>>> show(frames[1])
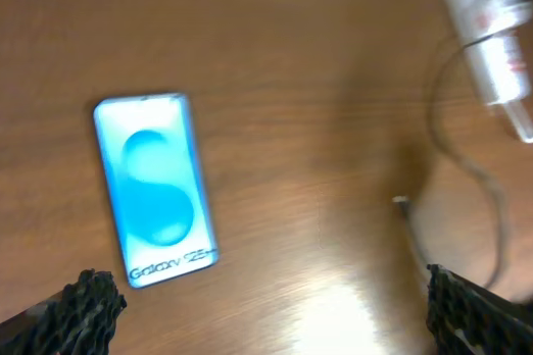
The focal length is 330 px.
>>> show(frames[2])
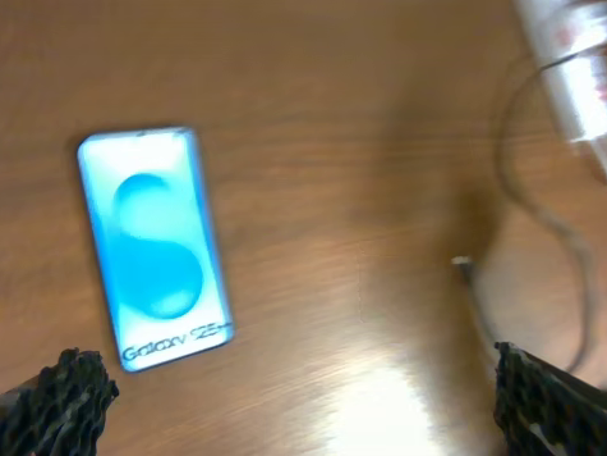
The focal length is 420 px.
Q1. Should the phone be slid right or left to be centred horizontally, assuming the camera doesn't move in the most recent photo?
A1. right

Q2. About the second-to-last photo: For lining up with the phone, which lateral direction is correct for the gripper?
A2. left

